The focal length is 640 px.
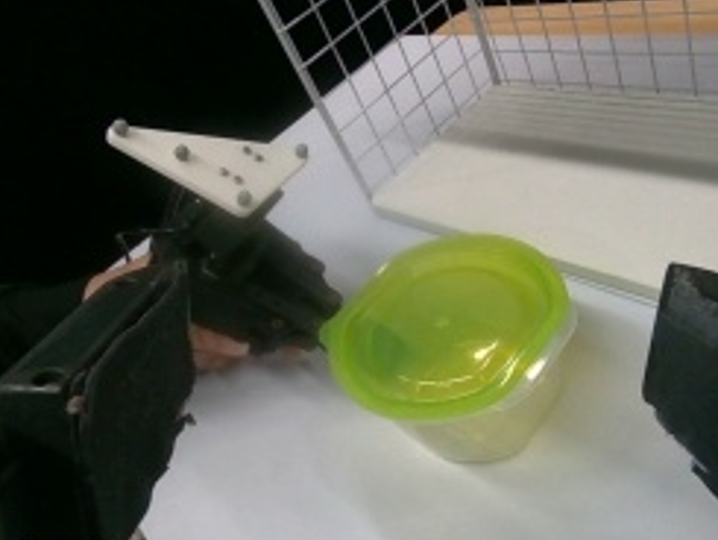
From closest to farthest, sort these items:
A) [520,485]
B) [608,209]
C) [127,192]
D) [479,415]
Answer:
[479,415]
[520,485]
[608,209]
[127,192]

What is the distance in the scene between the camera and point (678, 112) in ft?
1.276

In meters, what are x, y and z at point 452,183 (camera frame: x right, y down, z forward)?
(0.064, -0.059, 0.437)

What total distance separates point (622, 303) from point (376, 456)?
0.145m

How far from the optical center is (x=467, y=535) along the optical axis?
26.7cm

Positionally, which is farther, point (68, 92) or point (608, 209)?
point (68, 92)

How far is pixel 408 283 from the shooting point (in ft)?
0.968

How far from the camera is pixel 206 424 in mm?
385

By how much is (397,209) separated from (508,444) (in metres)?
0.208

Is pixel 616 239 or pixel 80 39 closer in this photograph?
pixel 616 239

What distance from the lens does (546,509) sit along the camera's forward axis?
0.261 meters

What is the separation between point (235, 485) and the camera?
34.1 centimetres

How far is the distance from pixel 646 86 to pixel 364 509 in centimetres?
34.5

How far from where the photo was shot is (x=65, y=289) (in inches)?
15.26

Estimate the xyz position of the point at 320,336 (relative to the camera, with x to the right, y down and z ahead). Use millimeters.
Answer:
(-20, 35, 337)

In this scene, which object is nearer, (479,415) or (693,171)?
(479,415)

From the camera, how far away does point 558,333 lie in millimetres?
251

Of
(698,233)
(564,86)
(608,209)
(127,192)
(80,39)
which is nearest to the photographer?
(698,233)

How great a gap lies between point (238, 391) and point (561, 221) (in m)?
0.218

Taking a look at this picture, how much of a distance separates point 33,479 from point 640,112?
419 mm

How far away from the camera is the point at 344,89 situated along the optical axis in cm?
67.6

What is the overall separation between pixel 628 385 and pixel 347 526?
143 mm

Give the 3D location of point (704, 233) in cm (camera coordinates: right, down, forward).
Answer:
(17.1, -1.8, 31.4)
